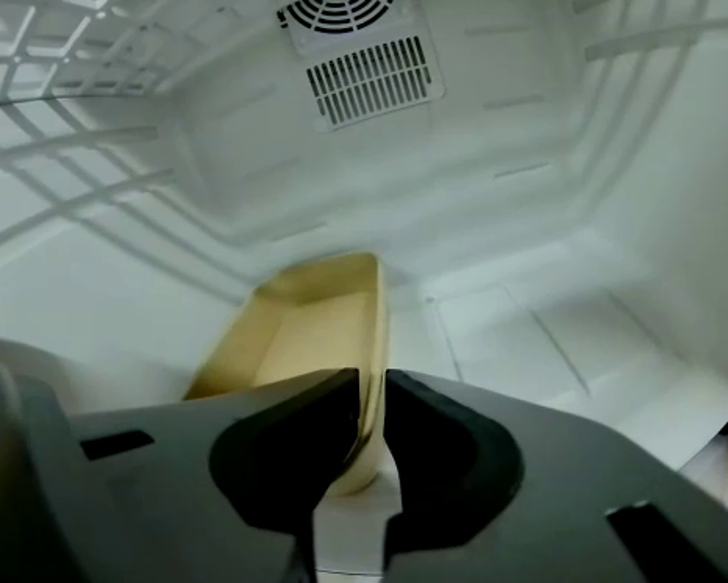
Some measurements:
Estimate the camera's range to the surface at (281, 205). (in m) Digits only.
0.196
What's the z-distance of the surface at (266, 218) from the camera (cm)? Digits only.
20.3
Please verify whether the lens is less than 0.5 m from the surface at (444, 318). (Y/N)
Y
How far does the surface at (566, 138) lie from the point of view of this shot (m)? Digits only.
0.139
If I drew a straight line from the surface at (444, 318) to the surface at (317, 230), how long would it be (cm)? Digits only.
14.0
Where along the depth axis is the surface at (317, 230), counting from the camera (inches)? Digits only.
8.2
